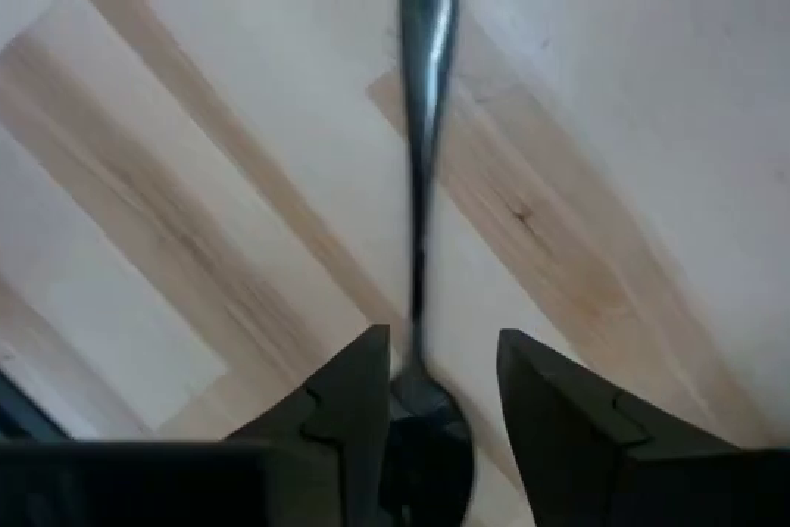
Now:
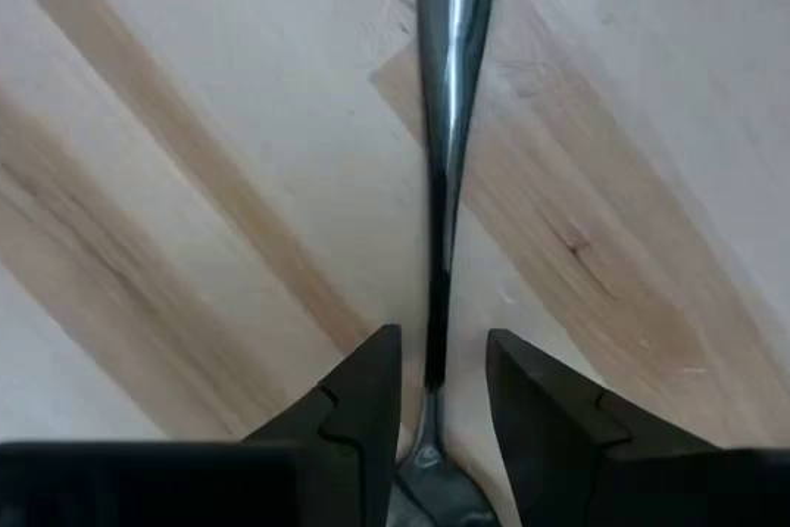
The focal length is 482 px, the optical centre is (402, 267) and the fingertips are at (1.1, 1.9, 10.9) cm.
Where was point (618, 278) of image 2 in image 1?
[556, 239]
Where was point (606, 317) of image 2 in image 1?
[547, 267]
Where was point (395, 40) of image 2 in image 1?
[384, 63]
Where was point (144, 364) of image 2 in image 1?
[206, 306]
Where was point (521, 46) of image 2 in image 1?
[478, 64]
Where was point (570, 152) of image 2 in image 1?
[517, 142]
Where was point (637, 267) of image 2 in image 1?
[571, 230]
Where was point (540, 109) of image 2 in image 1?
[494, 110]
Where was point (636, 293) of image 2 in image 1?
[570, 250]
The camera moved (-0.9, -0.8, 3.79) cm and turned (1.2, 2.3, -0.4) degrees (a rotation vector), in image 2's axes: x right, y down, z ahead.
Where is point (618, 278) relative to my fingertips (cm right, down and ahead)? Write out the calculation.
Match in image 1: (556, 239)
Lens distortion: small
Corrected for the turn = (556, 239) rotated by (-1.2, -2.3, 0.4) degrees = (535, 250)
Shift in x = 535 - 618 = -83 px
Pixels from centre = 535 - 402 = 133 px
Depth = (focal length × move right - pixels from centre × move ahead) / shift = (482 × (-0.9) - 133 × 3.79) / (-83) = (-433.8 - 504.07) / (-83) = -937.87 / (-83) = 11.3 cm
Right of the camera = (x - centre x) × depth / focal length = (618 - 402) × 11.3 / 482 = 5.1 cm
Down from the camera = (y - centre y) × depth / focal length = (278 - 267) × 11.3 / 482 = 0.3 cm
Offset = (right, down, depth) - fingertips = (5.1, 0.3, 11.3) - (1.1, 1.9, 10.9) = (4.0, -1.6, 0.4) cm
Between the fingers? maybe
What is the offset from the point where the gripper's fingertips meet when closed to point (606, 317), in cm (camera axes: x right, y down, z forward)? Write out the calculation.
Match in image 1: (547, 267)
Lens distortion: small
Corrected for the turn = (547, 267) rotated by (-1.2, -2.3, 0.4) degrees = (526, 278)
Shift in x = 526 - 606 = -80 px
Pixels from centre = 526 - 402 = 124 px
Depth = (focal length × move right - pixels from centre × move ahead) / shift = (482 × (-0.9) - 124 × 3.79) / (-80) = (-433.8 - 469.96) / (-80) = -903.76 / (-80) = 11.3 cm
Right of the camera = (x - centre x) × depth / focal length = (606 - 402) × 11.3 / 482 = 4.8 cm
Down from the camera = (y - centre y) × depth / focal length = (317 - 267) × 11.3 / 482 = 1.2 cm
Offset = (right, down, depth) - fingertips = (4.8, 1.2, 11.3) - (1.1, 1.9, 10.9) = (3.7, -0.7, 0.4) cm
Between the fingers? maybe
